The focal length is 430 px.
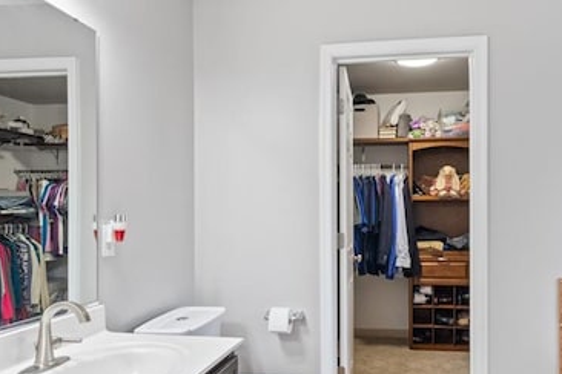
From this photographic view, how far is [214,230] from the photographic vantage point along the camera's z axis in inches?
93.3

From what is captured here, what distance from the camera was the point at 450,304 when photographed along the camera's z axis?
3573mm

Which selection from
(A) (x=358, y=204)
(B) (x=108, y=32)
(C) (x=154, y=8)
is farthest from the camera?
(A) (x=358, y=204)

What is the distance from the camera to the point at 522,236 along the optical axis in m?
1.94

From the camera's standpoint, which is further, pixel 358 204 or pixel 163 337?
pixel 358 204

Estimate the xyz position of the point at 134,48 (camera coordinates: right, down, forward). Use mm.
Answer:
(-593, -567, 1977)

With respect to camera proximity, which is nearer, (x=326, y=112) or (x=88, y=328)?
(x=88, y=328)

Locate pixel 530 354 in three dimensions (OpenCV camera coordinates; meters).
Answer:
(1.20, 0.81, 1.88)

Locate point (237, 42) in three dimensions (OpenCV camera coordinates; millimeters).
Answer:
(-211, -748, 2414)

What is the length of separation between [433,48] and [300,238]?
3.77 feet

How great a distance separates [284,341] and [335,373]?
1.02 feet

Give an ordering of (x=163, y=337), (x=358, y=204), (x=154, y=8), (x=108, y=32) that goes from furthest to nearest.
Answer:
(x=358, y=204) > (x=154, y=8) > (x=108, y=32) > (x=163, y=337)

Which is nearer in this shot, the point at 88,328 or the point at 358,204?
the point at 88,328

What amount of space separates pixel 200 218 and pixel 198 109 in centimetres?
58

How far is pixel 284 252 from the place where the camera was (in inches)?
88.7

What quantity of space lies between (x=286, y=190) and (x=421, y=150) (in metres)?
2.11

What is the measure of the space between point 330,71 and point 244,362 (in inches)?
62.0

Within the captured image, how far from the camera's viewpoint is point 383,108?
13.1 ft

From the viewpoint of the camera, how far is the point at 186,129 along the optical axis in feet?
7.72

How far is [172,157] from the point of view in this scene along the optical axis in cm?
221

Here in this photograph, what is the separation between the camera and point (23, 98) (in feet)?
4.66

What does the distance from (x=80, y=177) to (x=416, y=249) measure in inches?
107

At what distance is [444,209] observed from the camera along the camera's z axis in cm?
389
